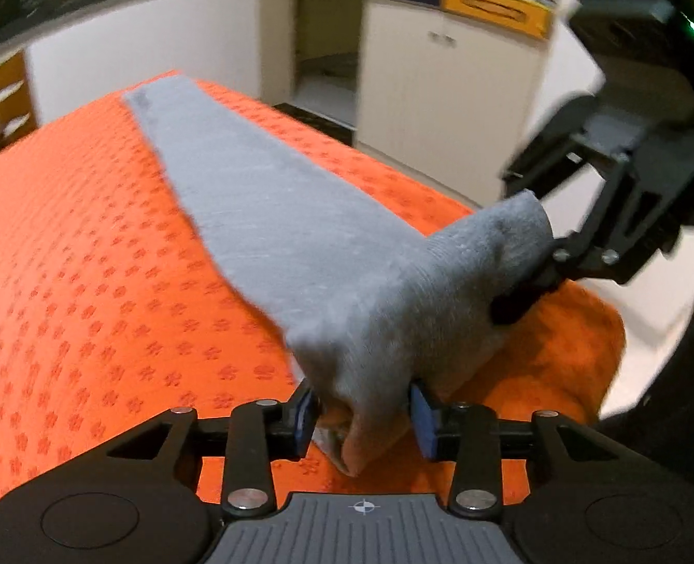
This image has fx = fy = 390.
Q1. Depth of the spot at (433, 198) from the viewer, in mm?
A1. About 310 mm

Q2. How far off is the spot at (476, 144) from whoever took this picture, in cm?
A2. About 128.3 cm

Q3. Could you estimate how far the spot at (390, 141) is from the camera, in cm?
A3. About 156.6 cm

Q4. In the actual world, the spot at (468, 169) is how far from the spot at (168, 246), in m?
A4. About 1.314 m

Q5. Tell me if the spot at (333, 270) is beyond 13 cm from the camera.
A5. Yes

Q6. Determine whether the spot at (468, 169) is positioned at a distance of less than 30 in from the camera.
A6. No

